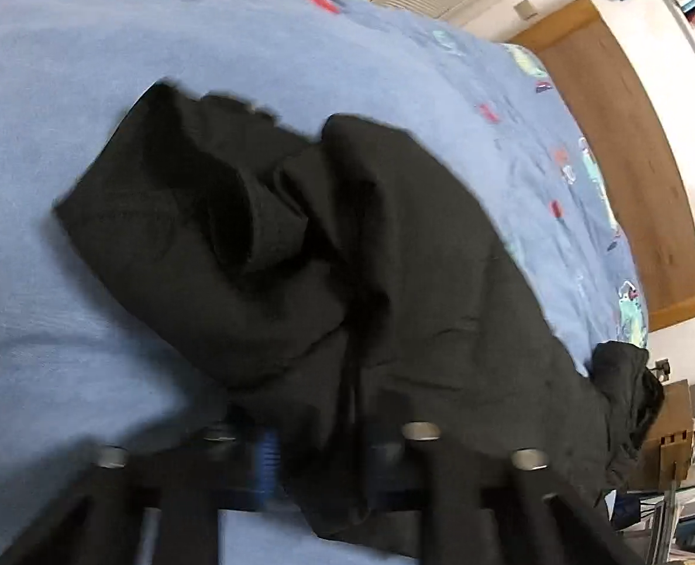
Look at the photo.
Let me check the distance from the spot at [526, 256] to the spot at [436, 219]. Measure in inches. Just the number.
11.8

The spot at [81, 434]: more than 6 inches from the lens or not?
no

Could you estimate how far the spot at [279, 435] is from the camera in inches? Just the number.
3.5

